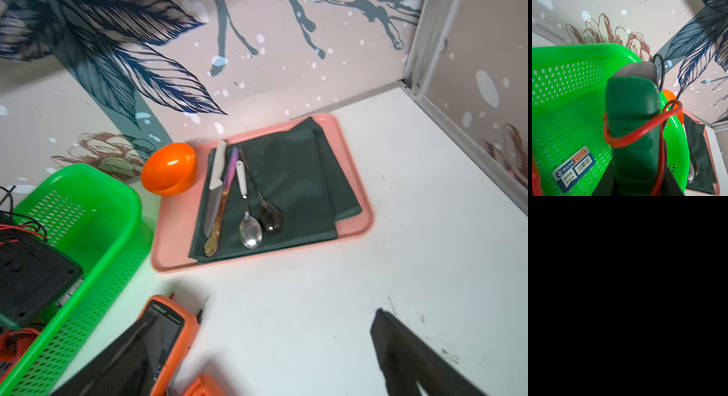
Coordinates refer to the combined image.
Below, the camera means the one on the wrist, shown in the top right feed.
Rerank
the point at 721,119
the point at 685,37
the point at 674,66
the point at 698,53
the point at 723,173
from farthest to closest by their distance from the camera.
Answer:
the point at 721,119 > the point at 723,173 > the point at 674,66 > the point at 698,53 > the point at 685,37

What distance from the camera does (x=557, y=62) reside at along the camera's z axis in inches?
5.52

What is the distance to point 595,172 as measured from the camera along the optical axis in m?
0.197

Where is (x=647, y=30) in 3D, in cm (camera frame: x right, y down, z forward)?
(4.5, -15.8, 26.7)

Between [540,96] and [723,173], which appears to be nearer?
[540,96]

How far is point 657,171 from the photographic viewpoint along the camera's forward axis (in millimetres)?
61

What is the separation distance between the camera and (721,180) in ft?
1.537

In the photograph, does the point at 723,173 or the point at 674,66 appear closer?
the point at 674,66

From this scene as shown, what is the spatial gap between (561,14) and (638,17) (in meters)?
0.167

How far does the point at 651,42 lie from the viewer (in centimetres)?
29.3

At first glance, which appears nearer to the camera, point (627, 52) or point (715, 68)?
point (627, 52)

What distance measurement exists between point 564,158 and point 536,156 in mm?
35

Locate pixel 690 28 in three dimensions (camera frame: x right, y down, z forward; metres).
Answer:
(0.150, -0.162, 0.258)

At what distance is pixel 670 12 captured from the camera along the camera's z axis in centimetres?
23.6

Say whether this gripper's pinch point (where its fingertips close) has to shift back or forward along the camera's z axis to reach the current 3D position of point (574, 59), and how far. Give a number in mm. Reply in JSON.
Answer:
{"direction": "forward", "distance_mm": 59}

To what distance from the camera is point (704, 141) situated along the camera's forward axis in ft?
1.509

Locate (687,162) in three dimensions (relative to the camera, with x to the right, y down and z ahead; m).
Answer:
(0.112, 0.117, 0.209)

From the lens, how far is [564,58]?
144 millimetres

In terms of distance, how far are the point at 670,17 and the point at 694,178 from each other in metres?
0.449

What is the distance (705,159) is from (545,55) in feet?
1.830

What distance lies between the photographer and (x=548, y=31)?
0.269 m

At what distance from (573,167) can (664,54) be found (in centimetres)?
32.6

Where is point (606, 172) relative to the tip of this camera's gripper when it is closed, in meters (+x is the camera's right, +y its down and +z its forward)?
(-0.021, -0.004, -0.023)

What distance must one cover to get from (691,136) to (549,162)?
17.52 inches

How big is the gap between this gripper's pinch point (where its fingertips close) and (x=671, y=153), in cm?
16.9

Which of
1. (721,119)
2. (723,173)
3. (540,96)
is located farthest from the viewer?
(721,119)

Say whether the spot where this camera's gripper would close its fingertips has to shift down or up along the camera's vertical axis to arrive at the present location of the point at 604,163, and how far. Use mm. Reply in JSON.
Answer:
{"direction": "down", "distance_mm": 65}
